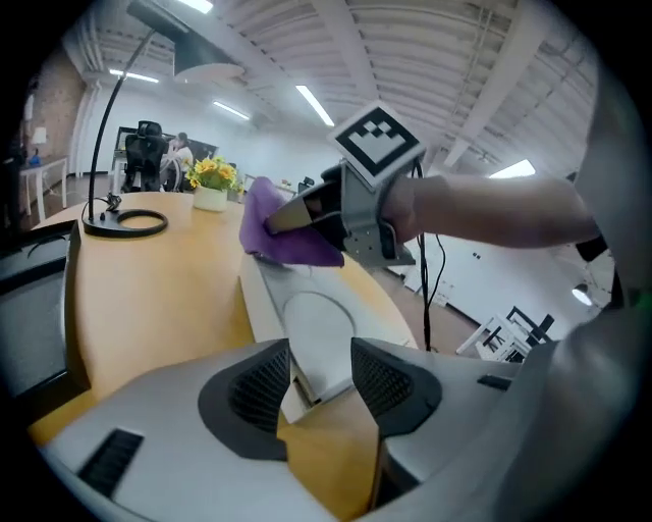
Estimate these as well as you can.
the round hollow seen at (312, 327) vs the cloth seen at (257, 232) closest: The round hollow
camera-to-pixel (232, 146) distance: 3996mm
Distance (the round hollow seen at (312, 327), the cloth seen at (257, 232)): 126mm
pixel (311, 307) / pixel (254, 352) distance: 88mm
